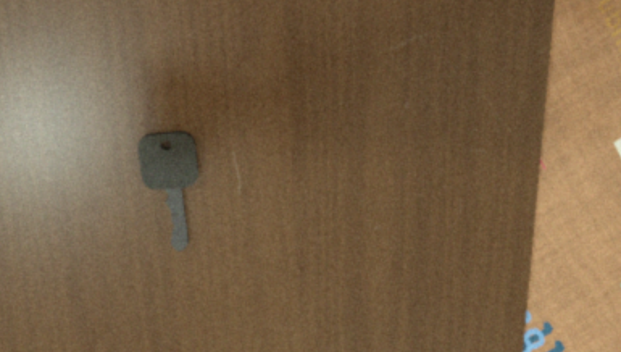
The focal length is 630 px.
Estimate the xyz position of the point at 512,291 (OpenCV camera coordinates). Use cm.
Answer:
(8.2, 4.8, 27.1)

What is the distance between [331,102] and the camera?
0.776 feet

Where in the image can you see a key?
[170, 173]

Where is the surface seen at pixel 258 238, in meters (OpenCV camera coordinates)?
(-0.021, 0.025, 0.250)

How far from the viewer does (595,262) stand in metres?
0.275

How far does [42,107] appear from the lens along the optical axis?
0.732 feet

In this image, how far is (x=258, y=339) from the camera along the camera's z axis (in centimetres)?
26.4

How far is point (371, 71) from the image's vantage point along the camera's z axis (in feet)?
0.771

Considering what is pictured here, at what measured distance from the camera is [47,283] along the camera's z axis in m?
0.245

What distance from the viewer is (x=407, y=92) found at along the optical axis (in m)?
0.239

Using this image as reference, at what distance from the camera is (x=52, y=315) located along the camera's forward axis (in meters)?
0.250
